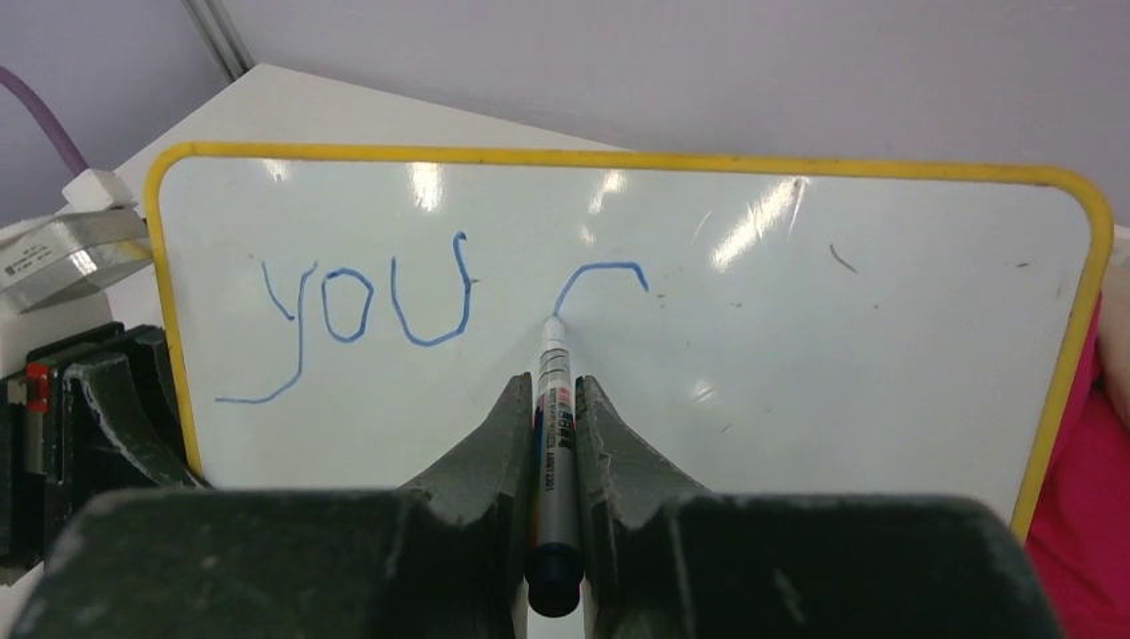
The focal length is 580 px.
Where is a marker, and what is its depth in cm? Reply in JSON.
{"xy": [555, 562], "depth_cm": 8.6}
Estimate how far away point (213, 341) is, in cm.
24.8
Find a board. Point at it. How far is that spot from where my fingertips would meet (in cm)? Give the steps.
Where the fingertips would meet: pixel (555, 386), depth ≈ 15.0 cm
Board: pixel (825, 309), depth ≈ 20.3 cm
Forward = object depth - fingertip depth = 20.3 - 15.0 = 5.3 cm
Right of the fingertips ≈ 9.5 cm
Down from the fingertips ≈ -2.1 cm
Total distance = √(forward² + right² + down²) = √(5.3² + 9.5² + (-2.1)²) = 11.1 cm
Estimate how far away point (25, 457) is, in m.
0.23
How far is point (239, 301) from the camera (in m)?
0.24
